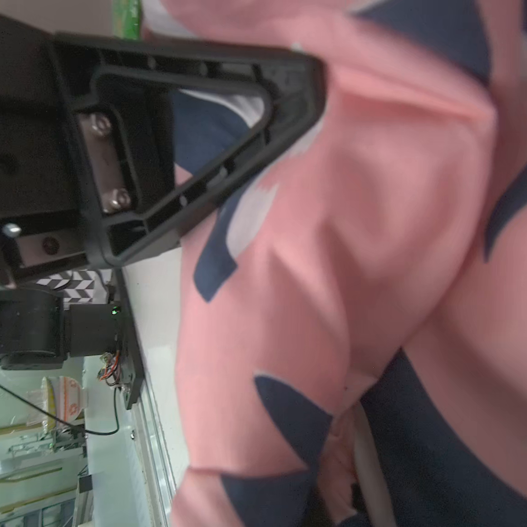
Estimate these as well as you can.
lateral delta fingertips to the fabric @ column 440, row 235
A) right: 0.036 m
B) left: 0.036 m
A
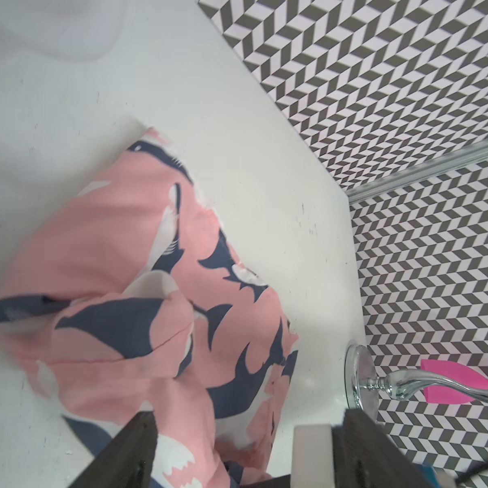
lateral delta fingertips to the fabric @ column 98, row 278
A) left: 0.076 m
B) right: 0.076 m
A
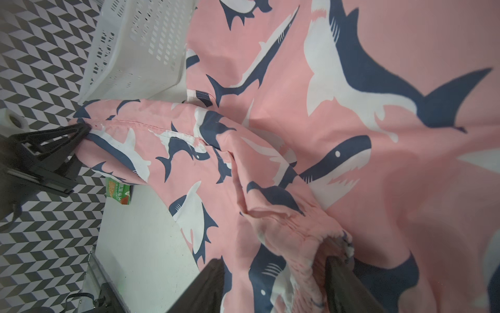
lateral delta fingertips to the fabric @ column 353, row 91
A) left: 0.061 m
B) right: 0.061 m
B
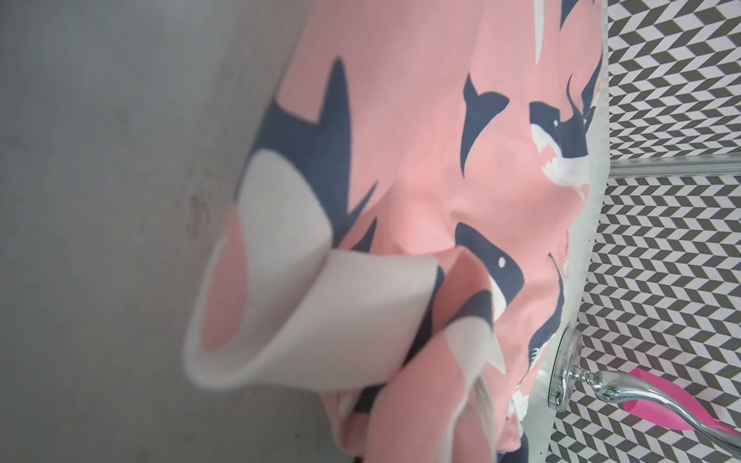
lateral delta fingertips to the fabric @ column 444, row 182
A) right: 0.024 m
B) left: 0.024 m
A
